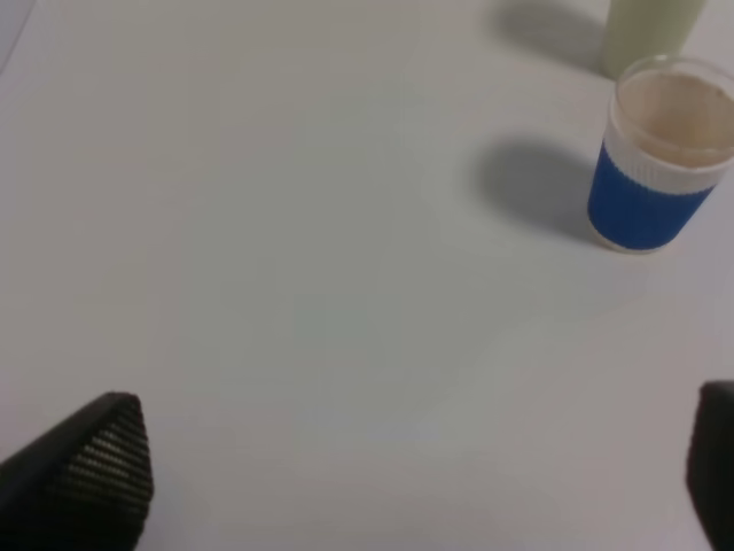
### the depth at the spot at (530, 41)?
0.520 meters

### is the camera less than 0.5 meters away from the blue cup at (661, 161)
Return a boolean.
true

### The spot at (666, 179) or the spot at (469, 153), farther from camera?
the spot at (469, 153)

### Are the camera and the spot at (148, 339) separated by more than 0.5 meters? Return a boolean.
false

